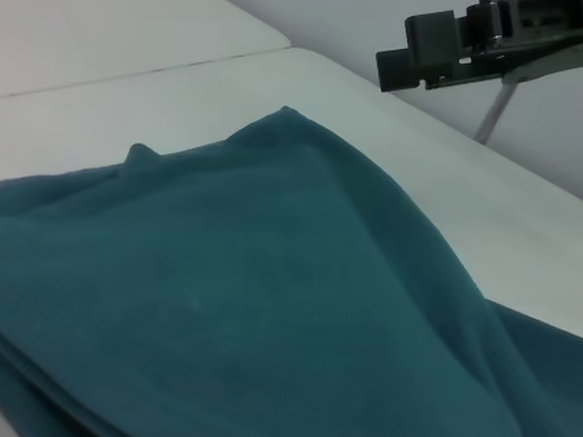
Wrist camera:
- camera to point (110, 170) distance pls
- It's 14.8in away.
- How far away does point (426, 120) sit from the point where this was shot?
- Roughly 27.8in.
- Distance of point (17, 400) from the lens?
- That's 10.2in.
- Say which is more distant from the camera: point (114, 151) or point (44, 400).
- The more distant is point (114, 151).
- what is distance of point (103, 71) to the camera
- Maybe 20.6in.
